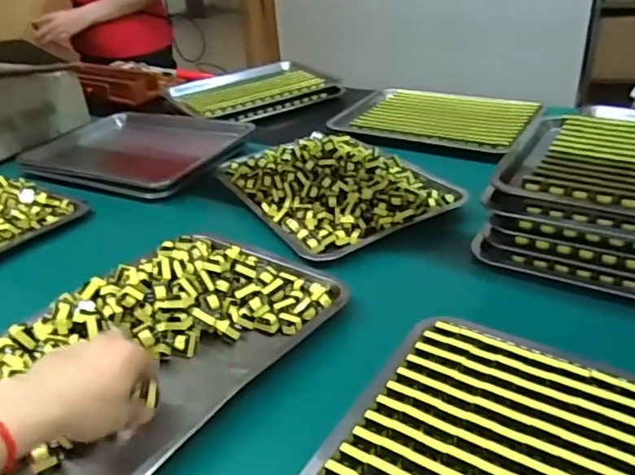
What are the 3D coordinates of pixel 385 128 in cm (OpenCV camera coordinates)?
(13.8, -22.1, 110.9)

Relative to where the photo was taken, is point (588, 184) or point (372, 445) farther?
point (588, 184)

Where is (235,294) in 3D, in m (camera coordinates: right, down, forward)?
(-0.093, 0.064, 0.621)

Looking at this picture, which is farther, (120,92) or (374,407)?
(120,92)

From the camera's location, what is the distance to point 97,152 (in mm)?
1121

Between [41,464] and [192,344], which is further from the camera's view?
[192,344]

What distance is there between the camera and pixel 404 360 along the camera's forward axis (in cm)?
52.8

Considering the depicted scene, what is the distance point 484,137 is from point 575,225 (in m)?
0.42

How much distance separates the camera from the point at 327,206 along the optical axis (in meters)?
0.78

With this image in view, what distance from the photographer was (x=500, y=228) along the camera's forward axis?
2.254 feet

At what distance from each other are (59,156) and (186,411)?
0.80 m

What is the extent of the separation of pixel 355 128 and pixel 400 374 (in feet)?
2.31

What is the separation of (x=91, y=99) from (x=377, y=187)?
92.4 centimetres

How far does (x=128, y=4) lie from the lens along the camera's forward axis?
5.606 ft

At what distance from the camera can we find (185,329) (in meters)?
0.57

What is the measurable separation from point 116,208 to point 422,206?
1.646 ft

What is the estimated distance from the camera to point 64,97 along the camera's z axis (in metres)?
1.22

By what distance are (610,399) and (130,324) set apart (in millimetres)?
460

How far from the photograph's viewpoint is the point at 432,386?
49.7 cm

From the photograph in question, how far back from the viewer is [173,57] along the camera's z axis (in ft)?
6.34

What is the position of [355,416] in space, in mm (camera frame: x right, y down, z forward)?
(33, 156, 474)

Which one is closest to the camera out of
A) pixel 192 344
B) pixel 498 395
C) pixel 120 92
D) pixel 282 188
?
pixel 498 395

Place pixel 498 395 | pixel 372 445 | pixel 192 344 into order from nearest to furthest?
pixel 372 445 < pixel 498 395 < pixel 192 344
